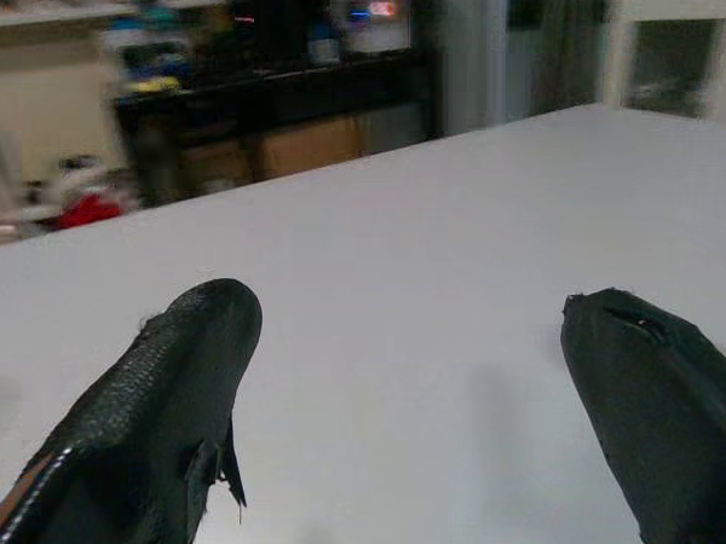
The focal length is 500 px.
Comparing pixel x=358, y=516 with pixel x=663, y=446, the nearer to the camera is pixel x=663, y=446.
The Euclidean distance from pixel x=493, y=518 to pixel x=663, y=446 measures 0.17 metres.
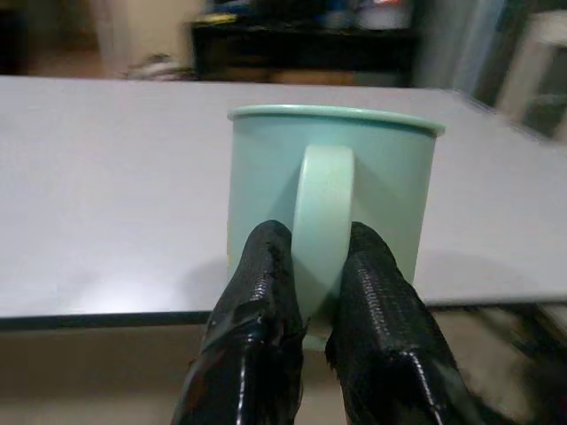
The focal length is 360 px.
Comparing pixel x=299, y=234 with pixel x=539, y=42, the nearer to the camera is pixel x=299, y=234.
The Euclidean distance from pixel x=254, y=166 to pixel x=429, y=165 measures 0.06 metres.
